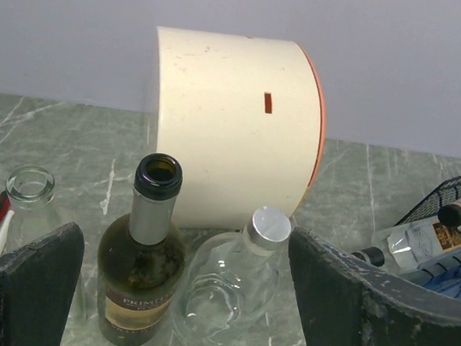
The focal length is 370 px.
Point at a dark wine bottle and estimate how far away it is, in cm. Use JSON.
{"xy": [141, 250], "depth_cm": 27.5}
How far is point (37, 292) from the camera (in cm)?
10.7
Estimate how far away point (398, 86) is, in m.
0.650
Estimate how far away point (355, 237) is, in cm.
60.2
